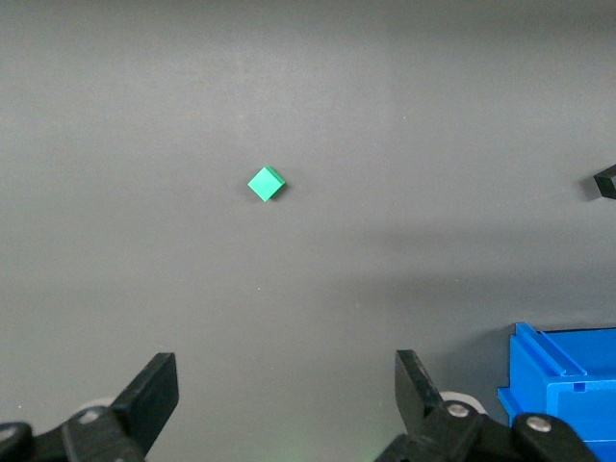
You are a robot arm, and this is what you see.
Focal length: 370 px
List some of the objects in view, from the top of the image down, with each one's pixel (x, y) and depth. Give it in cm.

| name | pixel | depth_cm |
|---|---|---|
| green cube | [267, 182] | 52.5 |
| blue plastic bin | [570, 376] | 44.6 |

